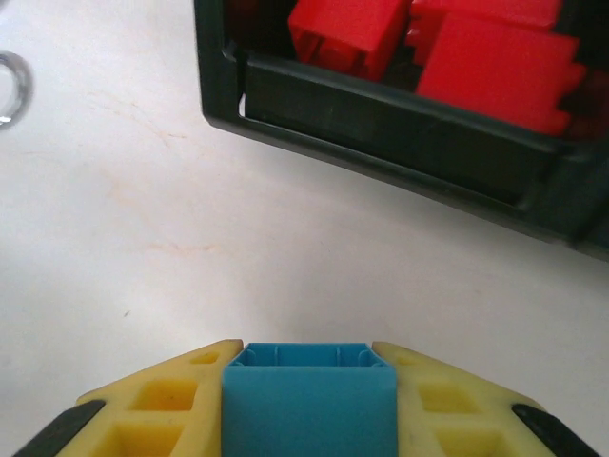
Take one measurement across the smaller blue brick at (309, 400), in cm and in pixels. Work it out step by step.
Physical size ~ 3.0 cm
Edges: (223, 400), (395, 400)
Apparent size = 395 - 223 = 172 px
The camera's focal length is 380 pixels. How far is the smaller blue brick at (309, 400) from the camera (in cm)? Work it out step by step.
Distance = focal length * physical size / apparent size = 380 * 3.0 / 172 = 6.6 cm
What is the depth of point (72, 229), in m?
0.161
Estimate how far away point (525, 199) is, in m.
0.099
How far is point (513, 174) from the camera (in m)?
0.097
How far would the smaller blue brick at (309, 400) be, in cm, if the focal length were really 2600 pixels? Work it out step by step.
Distance = focal length * physical size / apparent size = 2600 * 3.0 / 172 = 45.3 cm
